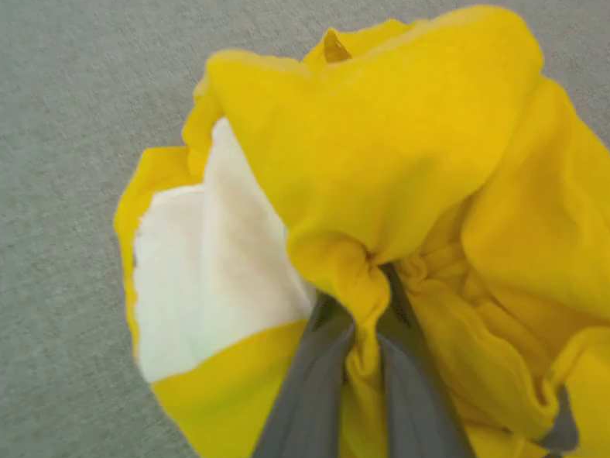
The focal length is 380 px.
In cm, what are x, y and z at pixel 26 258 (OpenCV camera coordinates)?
(-8.5, 0.9, 13.2)

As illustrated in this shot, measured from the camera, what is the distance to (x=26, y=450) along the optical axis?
11.2cm

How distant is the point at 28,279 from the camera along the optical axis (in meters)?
0.13

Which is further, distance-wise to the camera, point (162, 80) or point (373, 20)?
point (373, 20)

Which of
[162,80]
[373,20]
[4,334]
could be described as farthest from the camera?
[373,20]

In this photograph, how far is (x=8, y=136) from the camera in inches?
5.96

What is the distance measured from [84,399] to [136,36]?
5.82 inches

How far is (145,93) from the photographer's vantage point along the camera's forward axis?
6.50 inches

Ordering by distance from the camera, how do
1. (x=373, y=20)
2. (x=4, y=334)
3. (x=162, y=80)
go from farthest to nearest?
(x=373, y=20) → (x=162, y=80) → (x=4, y=334)

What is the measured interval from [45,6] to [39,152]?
85mm

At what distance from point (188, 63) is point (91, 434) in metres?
0.14

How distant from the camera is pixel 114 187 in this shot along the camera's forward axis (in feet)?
0.48

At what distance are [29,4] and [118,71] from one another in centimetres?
6.2

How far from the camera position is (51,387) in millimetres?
118

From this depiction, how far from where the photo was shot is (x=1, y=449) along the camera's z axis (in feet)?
0.37

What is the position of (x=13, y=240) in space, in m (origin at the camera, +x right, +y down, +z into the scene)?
(-0.090, 0.003, 0.135)

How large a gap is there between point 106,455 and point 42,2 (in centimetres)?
19.1

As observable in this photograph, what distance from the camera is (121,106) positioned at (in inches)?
6.34

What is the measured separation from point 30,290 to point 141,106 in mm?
76

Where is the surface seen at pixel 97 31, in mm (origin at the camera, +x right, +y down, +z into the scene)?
(-90, -87, 180)

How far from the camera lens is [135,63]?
0.17 metres

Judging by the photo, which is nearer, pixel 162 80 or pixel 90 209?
pixel 90 209
